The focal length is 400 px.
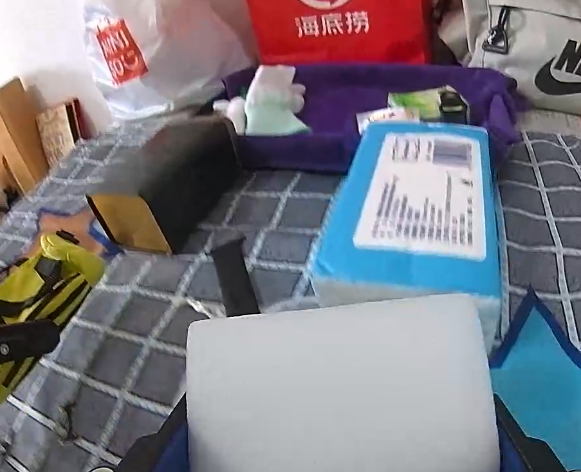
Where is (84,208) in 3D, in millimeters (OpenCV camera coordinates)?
(-232, -38, 404)

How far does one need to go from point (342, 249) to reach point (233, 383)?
10.3cm

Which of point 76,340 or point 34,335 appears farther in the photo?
point 76,340

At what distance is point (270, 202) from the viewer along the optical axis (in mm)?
327

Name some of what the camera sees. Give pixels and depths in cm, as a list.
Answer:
- white sponge block [341,396]: 9.2 cm
- purple fabric tray [334,113]: 42.5 cm
- blue tissue pack [418,222]: 18.9 cm

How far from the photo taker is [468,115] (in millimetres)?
348

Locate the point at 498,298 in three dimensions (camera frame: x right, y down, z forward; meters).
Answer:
(0.089, 0.025, 0.153)

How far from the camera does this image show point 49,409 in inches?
8.44

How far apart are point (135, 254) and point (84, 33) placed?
1.405 feet

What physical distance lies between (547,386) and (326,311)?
0.140 m

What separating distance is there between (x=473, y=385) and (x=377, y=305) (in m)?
0.034

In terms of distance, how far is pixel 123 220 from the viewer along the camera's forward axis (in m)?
0.297

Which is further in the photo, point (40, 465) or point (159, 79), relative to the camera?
point (159, 79)

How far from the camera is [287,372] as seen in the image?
0.098 m

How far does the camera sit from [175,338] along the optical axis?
0.240 metres

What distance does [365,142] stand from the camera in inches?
10.33

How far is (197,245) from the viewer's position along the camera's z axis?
1.002 ft

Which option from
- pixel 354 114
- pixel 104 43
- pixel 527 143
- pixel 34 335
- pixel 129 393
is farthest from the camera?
pixel 104 43
